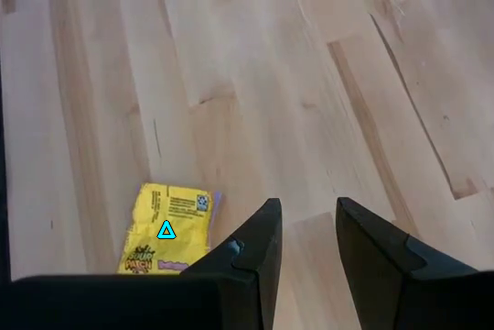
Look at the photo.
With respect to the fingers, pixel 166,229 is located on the left.
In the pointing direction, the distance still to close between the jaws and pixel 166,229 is 0.105 meters.
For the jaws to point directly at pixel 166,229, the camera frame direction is down.
